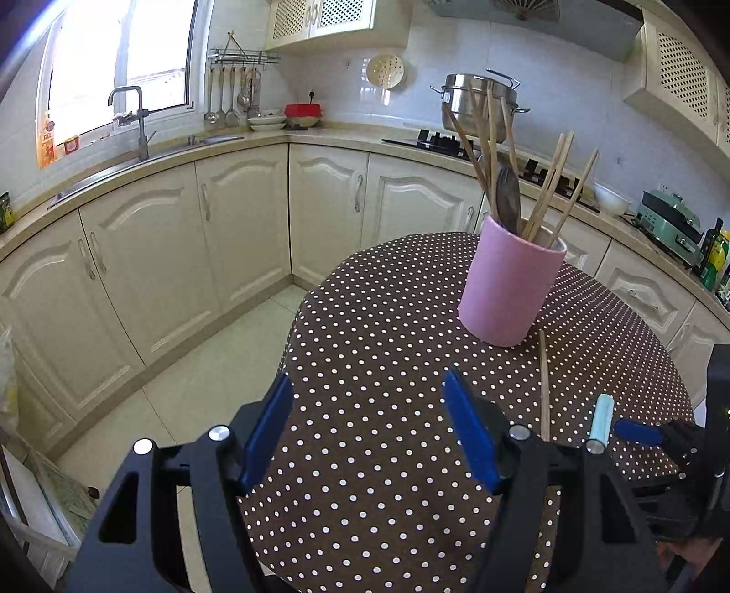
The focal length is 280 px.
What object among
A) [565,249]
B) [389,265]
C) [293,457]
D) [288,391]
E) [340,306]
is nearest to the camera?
[288,391]

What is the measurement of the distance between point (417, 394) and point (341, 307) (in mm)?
118

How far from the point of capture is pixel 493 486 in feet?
0.197

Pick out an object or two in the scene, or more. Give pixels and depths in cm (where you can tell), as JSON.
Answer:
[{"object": "tiled floor", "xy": [182, 402], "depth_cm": 84.2}, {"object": "holder", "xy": [510, 287], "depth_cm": 22.3}, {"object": "sink", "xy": [102, 176]}, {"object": "steel pot", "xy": [479, 105]}, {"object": "counter", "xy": [319, 136], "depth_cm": 92.3}, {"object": "knife handle", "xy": [599, 418]}]

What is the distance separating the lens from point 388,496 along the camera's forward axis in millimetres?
146

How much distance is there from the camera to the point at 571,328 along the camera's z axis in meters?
0.296

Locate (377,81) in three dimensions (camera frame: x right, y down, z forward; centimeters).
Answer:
(5.0, -115.5, 111.0)

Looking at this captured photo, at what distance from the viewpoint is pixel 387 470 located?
0.528 ft

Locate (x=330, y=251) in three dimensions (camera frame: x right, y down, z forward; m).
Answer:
(-0.162, -0.233, 1.202)

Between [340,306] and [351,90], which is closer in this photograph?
[340,306]

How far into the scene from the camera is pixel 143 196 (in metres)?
0.606

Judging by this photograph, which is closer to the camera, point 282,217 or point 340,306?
point 340,306

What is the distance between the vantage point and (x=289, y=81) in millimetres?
1284

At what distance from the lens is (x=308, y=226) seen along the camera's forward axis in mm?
1200

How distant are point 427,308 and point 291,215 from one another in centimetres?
109.7

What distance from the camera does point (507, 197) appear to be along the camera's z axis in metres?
0.217

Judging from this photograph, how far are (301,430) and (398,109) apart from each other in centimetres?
148.1

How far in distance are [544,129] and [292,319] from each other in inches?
56.51
